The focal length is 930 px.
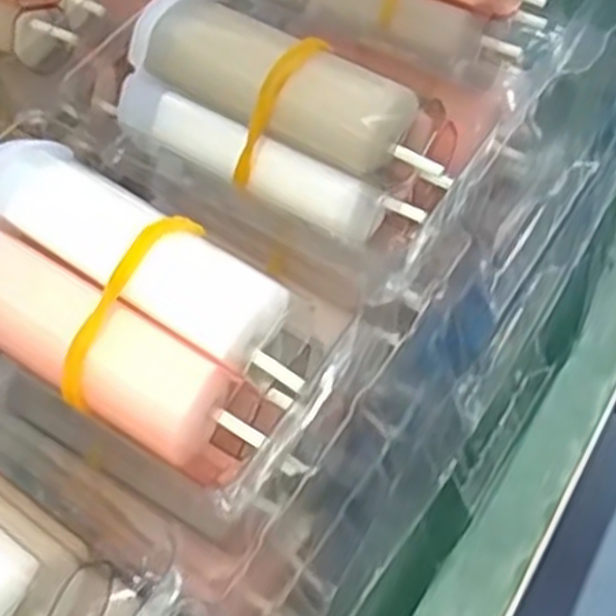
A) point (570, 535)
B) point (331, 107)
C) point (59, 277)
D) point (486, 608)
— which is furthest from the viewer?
point (570, 535)

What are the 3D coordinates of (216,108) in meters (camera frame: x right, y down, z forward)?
(-0.019, -0.041, 0.189)

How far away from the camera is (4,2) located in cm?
20.9

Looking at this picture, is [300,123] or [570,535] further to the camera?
[570,535]

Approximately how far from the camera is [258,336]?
0.159 metres

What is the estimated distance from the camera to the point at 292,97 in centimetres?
17.8

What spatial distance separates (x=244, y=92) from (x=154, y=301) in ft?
0.176

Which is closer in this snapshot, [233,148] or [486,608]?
[233,148]

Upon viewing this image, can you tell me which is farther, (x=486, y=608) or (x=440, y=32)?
(x=486, y=608)

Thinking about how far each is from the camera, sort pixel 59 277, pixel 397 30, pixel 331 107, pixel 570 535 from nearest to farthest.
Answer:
pixel 59 277 < pixel 331 107 < pixel 397 30 < pixel 570 535

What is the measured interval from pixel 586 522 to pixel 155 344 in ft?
0.933

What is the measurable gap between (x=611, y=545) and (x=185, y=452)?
278 mm

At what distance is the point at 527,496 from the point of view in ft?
0.785

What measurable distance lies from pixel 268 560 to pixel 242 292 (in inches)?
2.45

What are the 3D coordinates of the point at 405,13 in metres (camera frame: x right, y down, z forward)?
(0.022, -0.066, 0.202)

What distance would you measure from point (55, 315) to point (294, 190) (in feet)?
0.176

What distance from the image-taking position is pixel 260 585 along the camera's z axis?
190mm

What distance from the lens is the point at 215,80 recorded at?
0.188 m

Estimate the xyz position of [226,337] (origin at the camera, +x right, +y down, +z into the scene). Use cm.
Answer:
(-1.4, 0.5, 15.8)

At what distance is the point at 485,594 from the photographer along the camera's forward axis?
0.228m

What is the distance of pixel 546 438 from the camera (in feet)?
0.813

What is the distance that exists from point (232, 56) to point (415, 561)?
0.128m

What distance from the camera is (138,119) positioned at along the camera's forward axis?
0.646 ft
